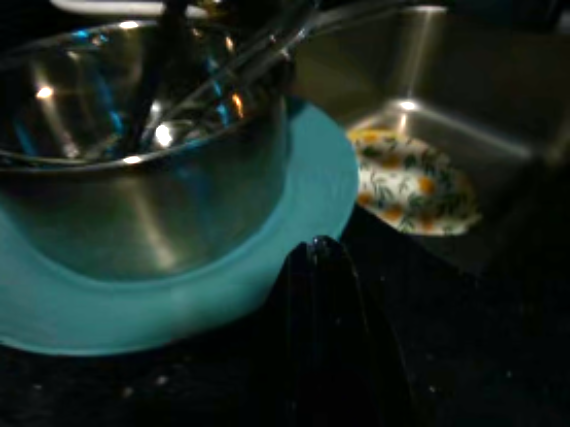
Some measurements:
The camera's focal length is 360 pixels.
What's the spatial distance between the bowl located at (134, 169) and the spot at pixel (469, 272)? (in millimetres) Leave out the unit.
159
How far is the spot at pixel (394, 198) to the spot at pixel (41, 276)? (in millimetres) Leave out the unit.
332
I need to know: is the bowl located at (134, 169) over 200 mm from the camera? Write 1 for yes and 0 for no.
0
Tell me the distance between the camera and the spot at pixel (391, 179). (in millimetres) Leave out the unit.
409
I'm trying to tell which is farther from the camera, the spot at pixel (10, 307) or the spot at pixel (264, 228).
spot at pixel (264, 228)
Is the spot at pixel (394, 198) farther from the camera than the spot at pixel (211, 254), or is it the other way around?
spot at pixel (394, 198)
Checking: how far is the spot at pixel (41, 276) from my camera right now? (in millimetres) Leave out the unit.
166
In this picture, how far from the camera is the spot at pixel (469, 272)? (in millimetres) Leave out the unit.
178
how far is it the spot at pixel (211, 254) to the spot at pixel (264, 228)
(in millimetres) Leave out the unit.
34
